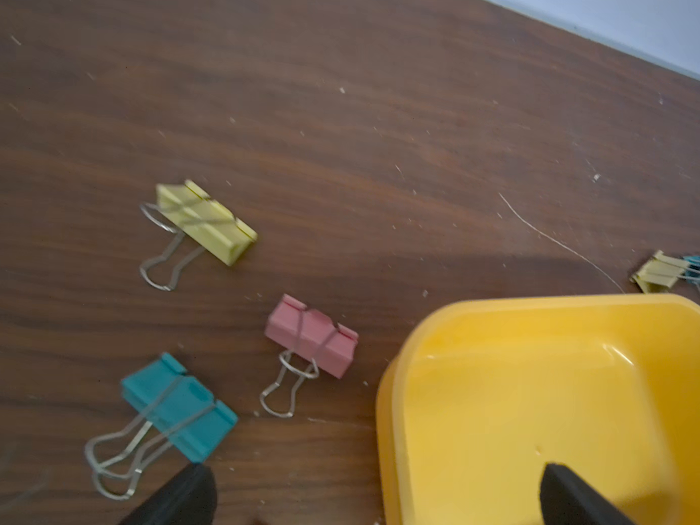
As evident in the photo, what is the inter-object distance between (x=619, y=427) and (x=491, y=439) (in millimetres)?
115

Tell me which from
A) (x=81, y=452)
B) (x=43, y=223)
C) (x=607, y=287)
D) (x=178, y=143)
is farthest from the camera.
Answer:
(x=607, y=287)

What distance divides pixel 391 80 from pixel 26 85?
0.255 metres

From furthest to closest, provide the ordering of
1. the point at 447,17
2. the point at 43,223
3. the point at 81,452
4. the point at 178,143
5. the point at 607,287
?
the point at 447,17 > the point at 607,287 > the point at 178,143 > the point at 43,223 > the point at 81,452

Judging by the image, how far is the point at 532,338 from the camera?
0.794 ft

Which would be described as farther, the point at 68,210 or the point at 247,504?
the point at 68,210

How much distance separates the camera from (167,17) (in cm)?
27.0

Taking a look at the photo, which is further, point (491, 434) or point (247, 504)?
point (491, 434)

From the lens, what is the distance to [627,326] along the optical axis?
23.4 cm

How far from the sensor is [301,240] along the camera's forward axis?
0.768 ft

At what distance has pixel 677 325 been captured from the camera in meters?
0.220

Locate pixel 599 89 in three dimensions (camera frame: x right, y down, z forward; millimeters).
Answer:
(294, -190, 387)

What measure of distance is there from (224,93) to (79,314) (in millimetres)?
166

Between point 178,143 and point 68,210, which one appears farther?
point 178,143

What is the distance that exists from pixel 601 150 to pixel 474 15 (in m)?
0.193

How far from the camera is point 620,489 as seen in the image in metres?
0.224

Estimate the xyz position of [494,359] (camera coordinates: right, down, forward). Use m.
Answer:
(0.105, 0.065, 0.236)

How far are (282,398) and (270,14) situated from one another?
0.941 feet

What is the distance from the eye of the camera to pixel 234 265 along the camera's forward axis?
0.714 ft

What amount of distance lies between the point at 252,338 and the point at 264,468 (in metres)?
0.066

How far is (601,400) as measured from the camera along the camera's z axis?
24.5 centimetres

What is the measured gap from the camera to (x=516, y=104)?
34.0cm

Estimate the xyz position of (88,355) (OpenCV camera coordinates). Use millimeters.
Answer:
(-135, 46, 184)
